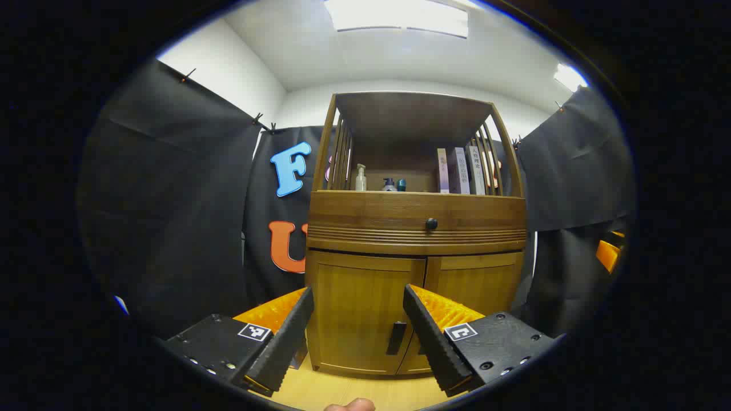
1. Looking at this photo, what's the depth of the dark handles at column 396, row 338? No need to be exact. Say it as you would aloud.
Thirty-two centimetres.
2. What's the distance from my viewpoint to the point at column 412, row 252? No need to be exact. Say it as you would aloud.
Thirty-five centimetres.
3. How far is the point at column 426, row 339 from the point at column 478, row 275? No need to be exact. Say it as you would aloud.
Thirty-four centimetres.
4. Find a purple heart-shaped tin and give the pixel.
Purple heart-shaped tin not visible.
